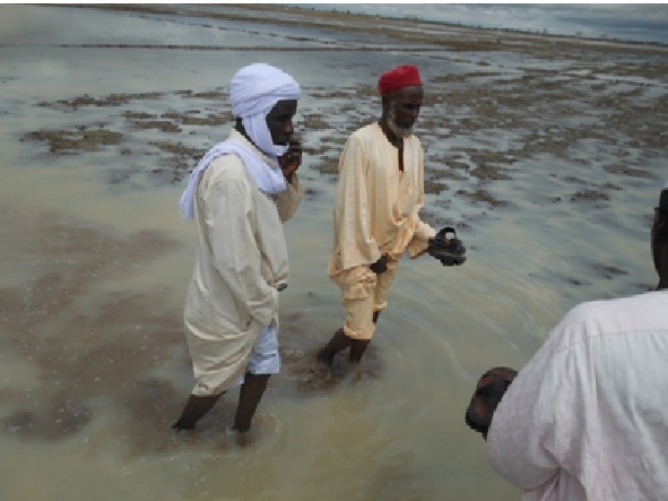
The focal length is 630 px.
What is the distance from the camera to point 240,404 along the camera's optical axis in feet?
10.0

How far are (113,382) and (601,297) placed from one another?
3.65 metres

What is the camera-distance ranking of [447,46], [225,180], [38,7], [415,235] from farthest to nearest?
[38,7]
[447,46]
[415,235]
[225,180]

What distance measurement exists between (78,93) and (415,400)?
11.9 meters

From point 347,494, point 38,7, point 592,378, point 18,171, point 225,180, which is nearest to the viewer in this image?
point 592,378

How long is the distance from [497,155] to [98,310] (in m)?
6.95

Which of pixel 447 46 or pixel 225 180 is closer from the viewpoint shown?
pixel 225 180

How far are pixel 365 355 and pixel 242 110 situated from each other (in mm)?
1990

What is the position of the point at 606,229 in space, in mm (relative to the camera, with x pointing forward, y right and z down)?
(6538, 2843, -224)

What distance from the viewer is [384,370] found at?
3860 millimetres

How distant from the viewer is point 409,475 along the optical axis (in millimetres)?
3071

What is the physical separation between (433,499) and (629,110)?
1428 centimetres

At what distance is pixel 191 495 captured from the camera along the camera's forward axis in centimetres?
284

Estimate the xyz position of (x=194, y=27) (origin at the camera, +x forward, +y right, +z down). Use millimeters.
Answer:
(33618, -7466, -11957)

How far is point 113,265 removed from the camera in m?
5.03

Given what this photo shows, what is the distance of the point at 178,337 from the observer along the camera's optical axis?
406 cm

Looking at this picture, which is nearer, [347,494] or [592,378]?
[592,378]

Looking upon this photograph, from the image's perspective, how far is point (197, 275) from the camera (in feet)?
8.75

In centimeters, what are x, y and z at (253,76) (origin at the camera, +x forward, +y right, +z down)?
(249, -32, -69)

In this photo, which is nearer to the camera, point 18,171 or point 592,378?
point 592,378

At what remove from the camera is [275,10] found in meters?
70.3

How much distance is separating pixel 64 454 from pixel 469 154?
783cm

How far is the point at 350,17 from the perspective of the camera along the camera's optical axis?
7206cm
